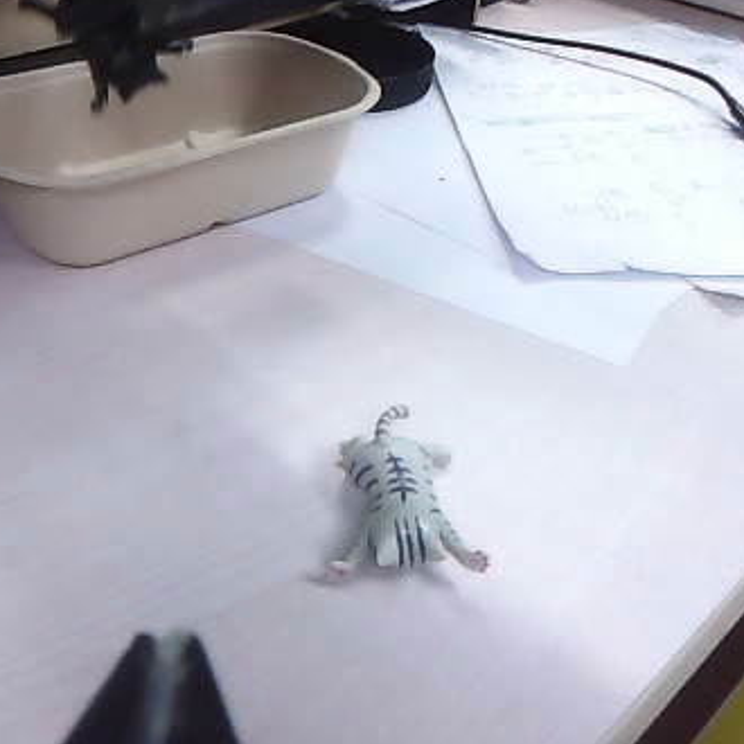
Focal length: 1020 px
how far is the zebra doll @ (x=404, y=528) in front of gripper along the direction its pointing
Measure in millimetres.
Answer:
145
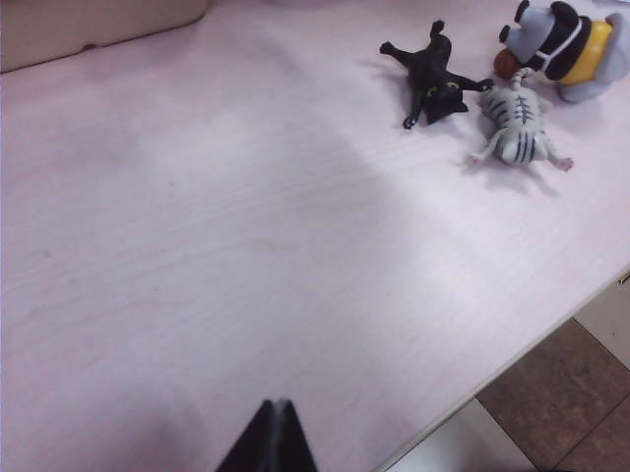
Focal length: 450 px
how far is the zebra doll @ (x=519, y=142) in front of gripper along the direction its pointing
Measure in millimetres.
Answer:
131
